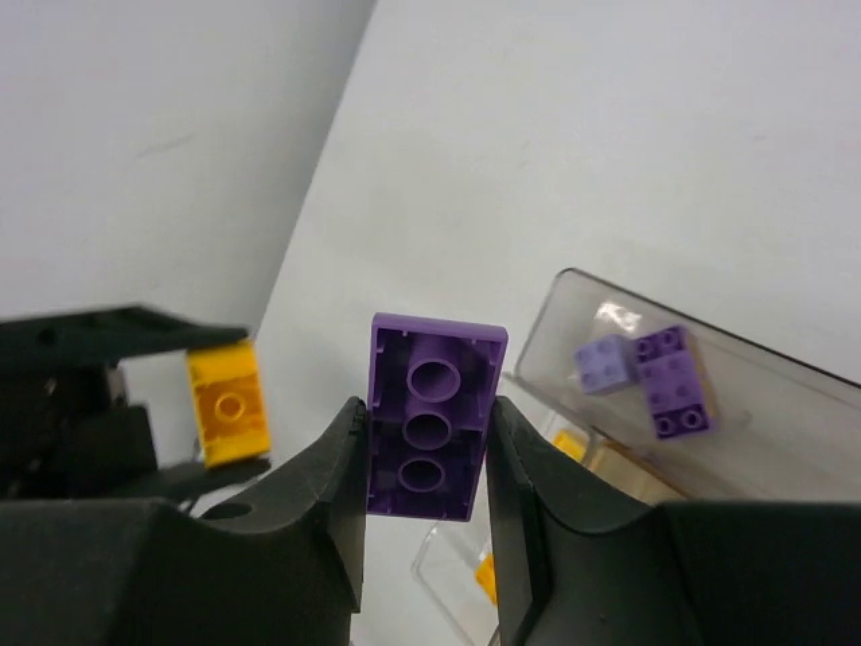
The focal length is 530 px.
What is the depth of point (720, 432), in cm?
29.8
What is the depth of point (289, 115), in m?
0.727
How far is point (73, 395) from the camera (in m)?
0.269
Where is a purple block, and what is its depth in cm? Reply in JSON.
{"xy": [435, 369], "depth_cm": 14.3}
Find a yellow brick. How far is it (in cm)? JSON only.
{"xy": [222, 373], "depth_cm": 25.8}
